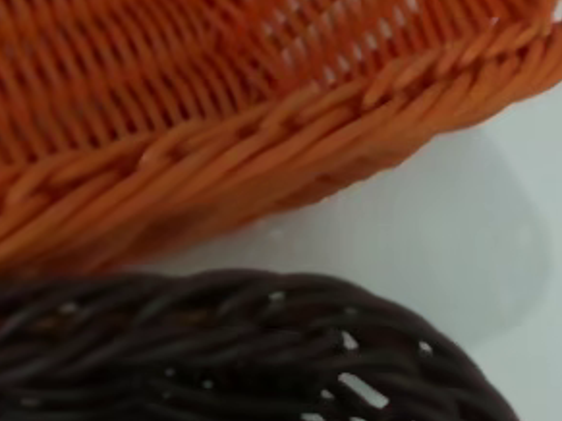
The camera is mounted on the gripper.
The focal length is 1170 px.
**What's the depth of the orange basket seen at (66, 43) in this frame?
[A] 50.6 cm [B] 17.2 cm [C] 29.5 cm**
C

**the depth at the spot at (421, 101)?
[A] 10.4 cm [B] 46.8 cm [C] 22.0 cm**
C

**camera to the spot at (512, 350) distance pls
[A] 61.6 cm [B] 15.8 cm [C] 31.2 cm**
C

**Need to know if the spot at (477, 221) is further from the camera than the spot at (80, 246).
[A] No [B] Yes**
B

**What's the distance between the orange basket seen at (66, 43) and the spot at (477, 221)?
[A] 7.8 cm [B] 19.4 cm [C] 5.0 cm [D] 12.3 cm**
D

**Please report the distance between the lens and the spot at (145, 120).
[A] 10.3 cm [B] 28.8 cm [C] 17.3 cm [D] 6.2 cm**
B

